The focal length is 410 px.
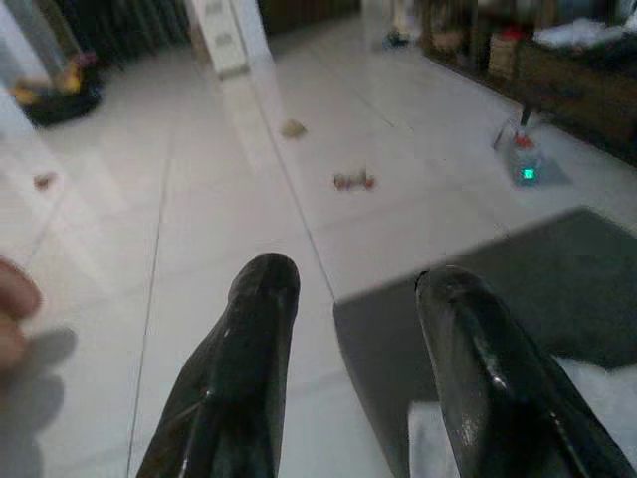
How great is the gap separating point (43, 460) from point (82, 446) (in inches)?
3.45

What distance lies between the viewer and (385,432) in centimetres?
53.2

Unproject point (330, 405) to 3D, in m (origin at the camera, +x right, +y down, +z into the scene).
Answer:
(0.023, 0.365, 0.901)

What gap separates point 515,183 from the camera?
1.329 m

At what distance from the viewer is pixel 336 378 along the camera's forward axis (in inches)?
37.09

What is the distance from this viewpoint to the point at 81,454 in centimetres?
92.9

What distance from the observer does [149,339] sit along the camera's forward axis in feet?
3.761

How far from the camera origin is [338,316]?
0.694 metres

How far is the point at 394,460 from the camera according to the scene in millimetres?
509

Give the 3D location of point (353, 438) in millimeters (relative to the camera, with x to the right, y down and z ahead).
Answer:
(69, 410, 843)

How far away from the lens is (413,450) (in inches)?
18.64

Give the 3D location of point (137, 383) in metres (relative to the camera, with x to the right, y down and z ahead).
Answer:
(-0.468, 0.366, 1.040)

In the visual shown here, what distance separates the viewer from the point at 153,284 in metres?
1.322
